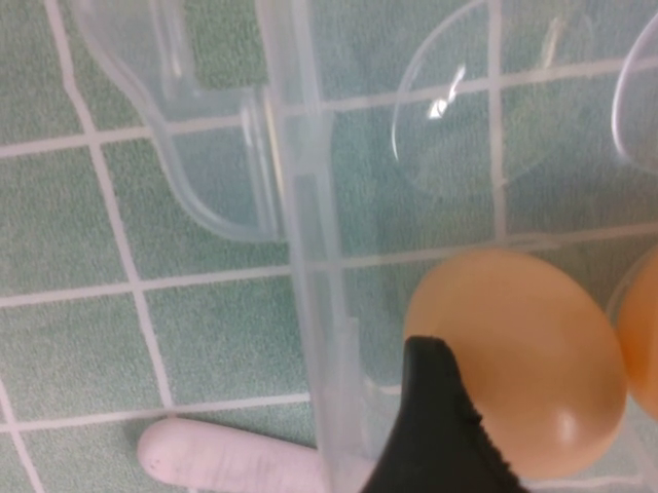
Is it more than 0.2 m from the camera to the surface at <276, 28>? Reply YES or NO.
NO.

depth of the box wall @ <299, 205>
0.162 m.

Tell me the depth offset from the surface at <446, 127> to the surface at <81, 466>.
0.043 m.

please estimate depth for the surface at <392, 146>
0.152 m.

Where along the depth axis is the surface at <379, 428>, counting from the camera?
0.181 m.

Camera-to-surface at <451, 30> range?
0.142 m.

I need to know: is the surface at <447, 270> over 0.3 m from the camera? Reply YES or NO.
NO.

